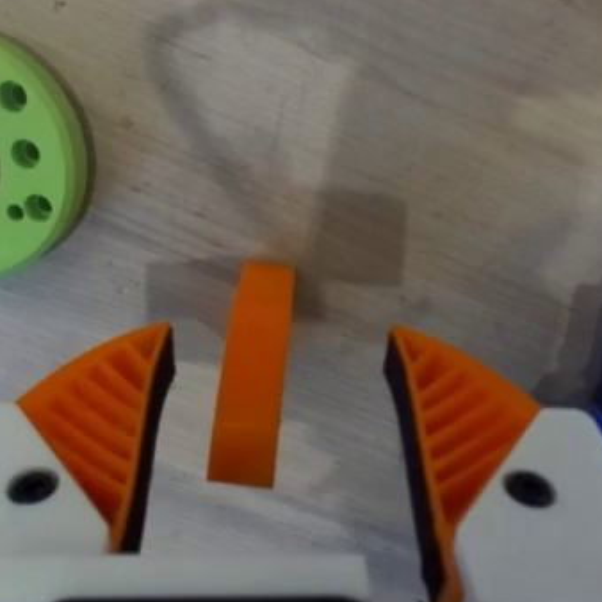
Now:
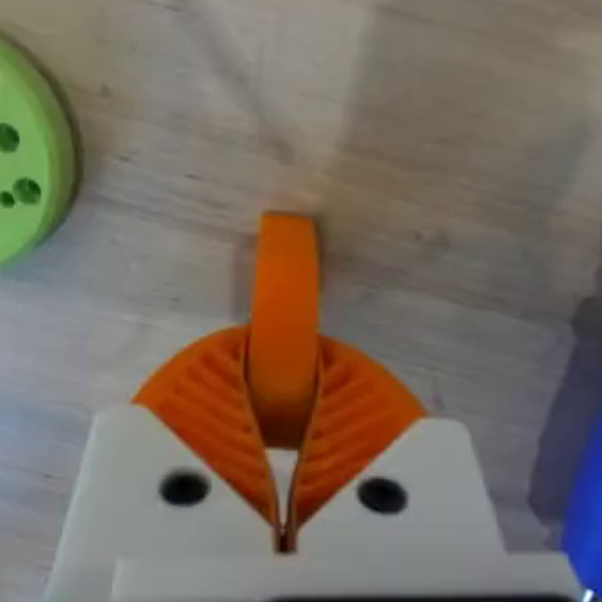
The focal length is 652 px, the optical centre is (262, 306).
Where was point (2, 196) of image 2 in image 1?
[12, 209]
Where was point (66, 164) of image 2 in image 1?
[79, 187]
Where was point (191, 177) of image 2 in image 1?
[197, 215]
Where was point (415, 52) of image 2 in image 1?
[424, 132]
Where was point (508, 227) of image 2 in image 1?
[485, 300]
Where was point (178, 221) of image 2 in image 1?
[177, 255]
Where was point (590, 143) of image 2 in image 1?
[567, 235]
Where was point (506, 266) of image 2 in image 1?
[478, 336]
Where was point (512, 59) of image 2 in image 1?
[508, 151]
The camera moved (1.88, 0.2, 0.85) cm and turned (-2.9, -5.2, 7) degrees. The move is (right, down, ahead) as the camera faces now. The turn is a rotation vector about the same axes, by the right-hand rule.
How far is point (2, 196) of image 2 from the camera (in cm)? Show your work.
Same point in image 1: (12, 209)
Lens distortion: small
Without the rotation = (12, 209) rotated by (2.9, 5.2, -7) degrees = (64, 206)
Parallax in x = 64 - 2 = 62 px
Pixels from centre = 64 - 262 = -198 px
Depth = (focal length · move right - pixels from centre · move ahead) / parallax = (652 · 1.88 - (-198) · 0.85) / 62 = (1225.76 - (-168.3)) / 62 = 1394.06 / 62 = 22.5 cm
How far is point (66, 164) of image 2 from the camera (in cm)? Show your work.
Same point in image 1: (79, 187)
Lens distortion: small
Without the rotation = (79, 187) rotated by (2.9, 5.2, -7) degrees = (125, 175)
Parallax in x = 125 - 66 = 59 px
Pixels from centre = 125 - 262 = -137 px
Depth = (focal length · move right - pixels from centre · move ahead) / parallax = (652 · 1.88 - (-137) · 0.85) / 59 = (1225.76 - (-116.45)) / 59 = 1342.21 / 59 = 22.7 cm
